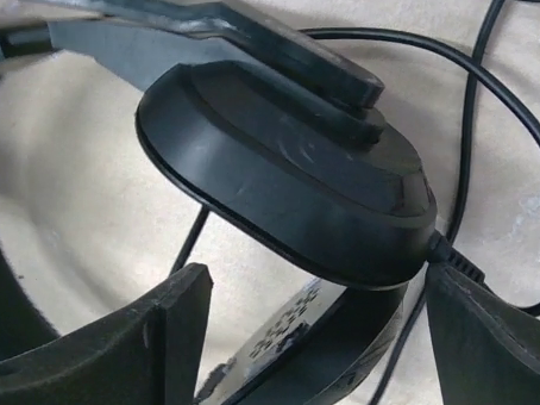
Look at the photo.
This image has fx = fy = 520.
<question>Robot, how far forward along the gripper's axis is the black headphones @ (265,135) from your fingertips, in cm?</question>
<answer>0.8 centimetres</answer>
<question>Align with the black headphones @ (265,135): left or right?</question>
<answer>left</answer>
